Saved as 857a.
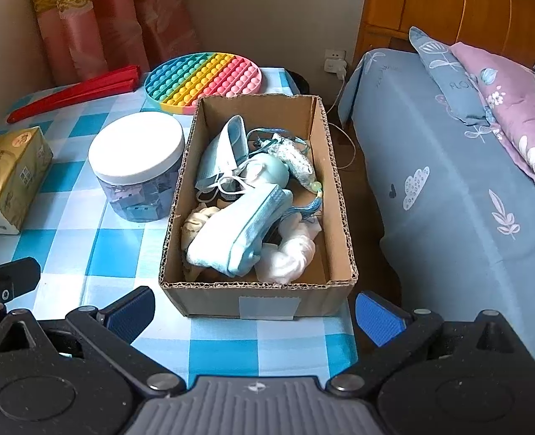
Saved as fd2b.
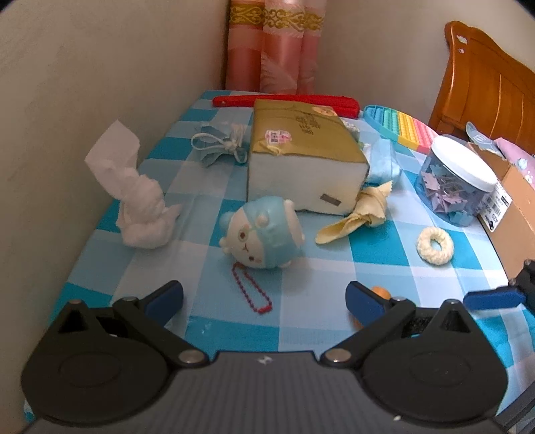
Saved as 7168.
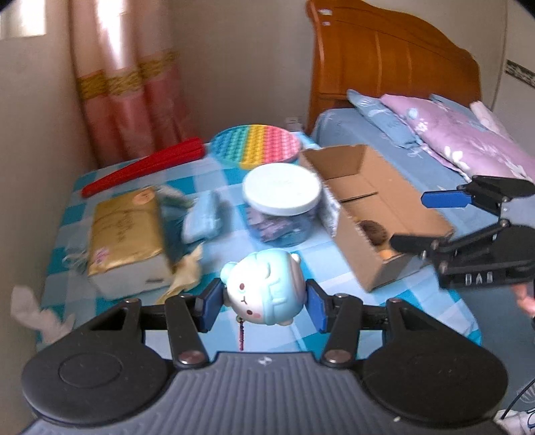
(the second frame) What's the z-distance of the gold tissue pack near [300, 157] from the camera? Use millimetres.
179 mm.
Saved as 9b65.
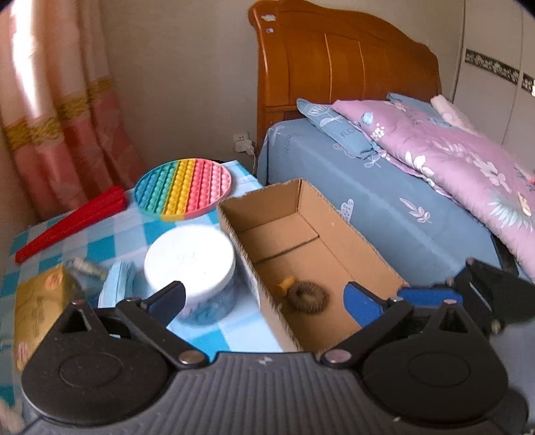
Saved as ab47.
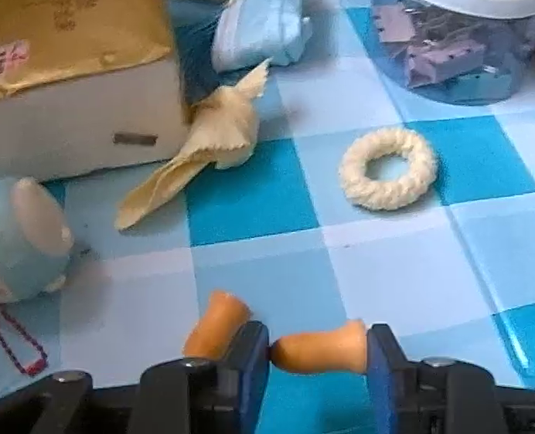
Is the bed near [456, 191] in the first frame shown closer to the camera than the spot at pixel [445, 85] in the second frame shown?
Yes.
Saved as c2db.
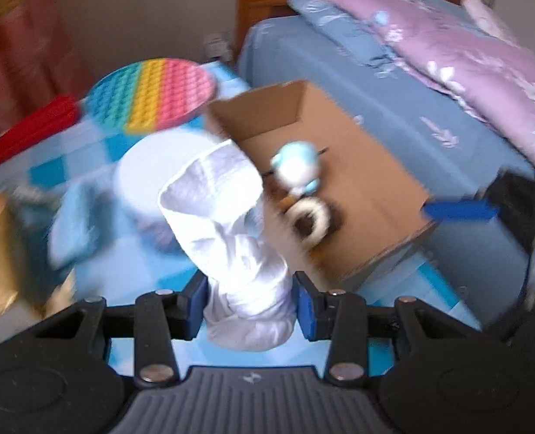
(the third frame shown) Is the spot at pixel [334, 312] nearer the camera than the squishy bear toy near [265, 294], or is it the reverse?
The spot at pixel [334, 312].
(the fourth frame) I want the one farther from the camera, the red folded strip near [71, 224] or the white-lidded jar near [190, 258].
The red folded strip.
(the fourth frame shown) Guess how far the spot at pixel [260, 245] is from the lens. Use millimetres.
352 mm.
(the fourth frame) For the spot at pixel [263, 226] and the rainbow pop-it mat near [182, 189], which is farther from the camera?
The rainbow pop-it mat near [182, 189].
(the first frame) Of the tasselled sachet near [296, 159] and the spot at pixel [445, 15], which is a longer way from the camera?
The spot at pixel [445, 15].
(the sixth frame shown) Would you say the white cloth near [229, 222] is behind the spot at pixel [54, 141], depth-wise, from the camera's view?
No.
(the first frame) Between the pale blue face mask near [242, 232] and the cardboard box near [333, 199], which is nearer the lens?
The pale blue face mask.
